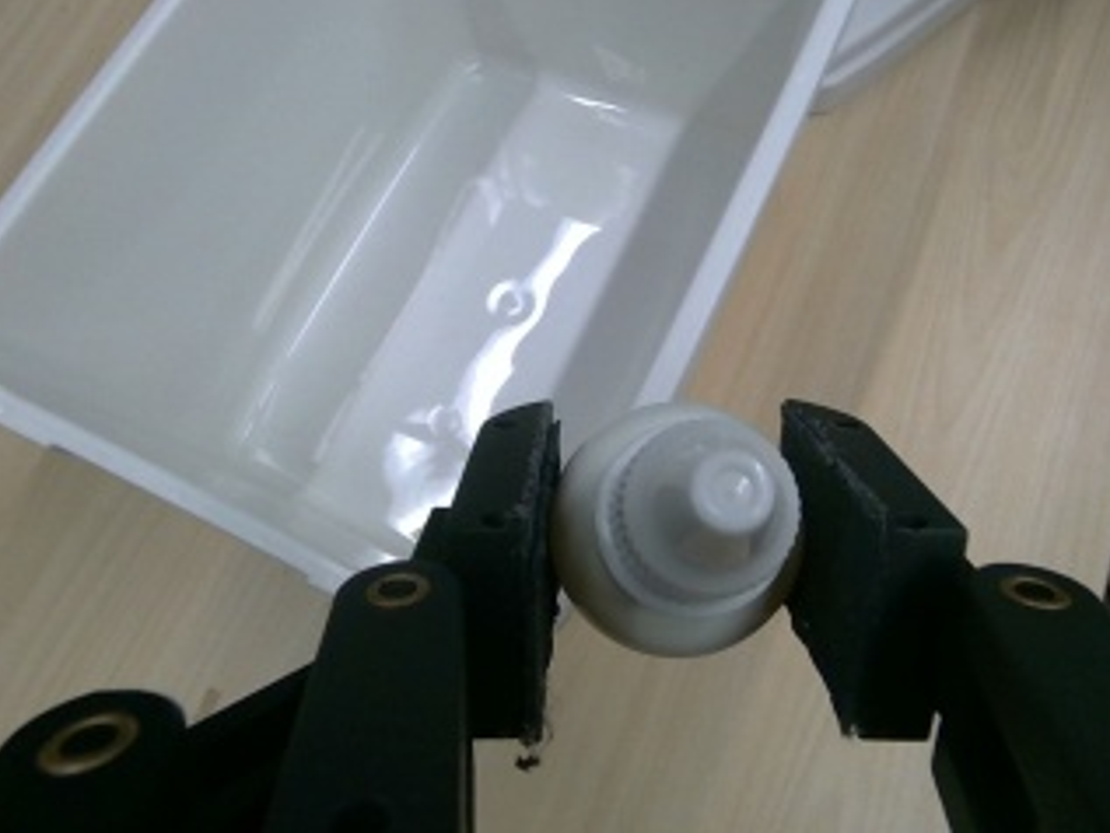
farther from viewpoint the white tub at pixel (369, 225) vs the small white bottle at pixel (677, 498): white tub
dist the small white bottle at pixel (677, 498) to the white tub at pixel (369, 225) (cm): 28.9
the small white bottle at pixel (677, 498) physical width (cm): 2.8
